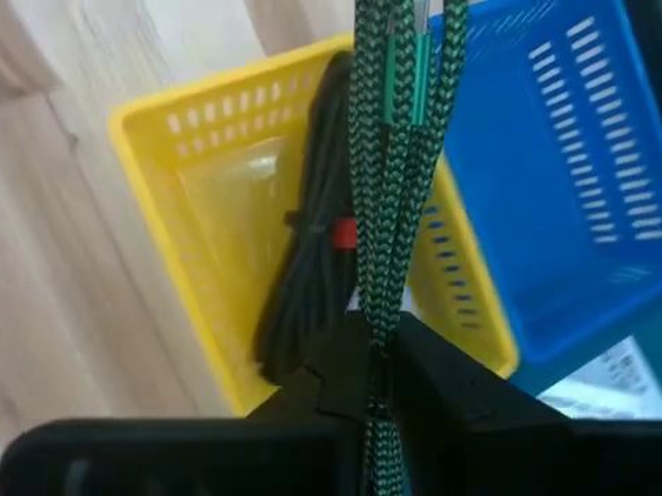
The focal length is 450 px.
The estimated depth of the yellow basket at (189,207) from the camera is 20.6 cm.
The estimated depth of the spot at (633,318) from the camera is 20.2 cm.
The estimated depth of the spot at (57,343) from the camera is 19.5 cm.
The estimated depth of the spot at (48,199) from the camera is 19.5 cm.
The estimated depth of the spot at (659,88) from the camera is 27.9 cm.
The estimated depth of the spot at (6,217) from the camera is 19.1 cm.
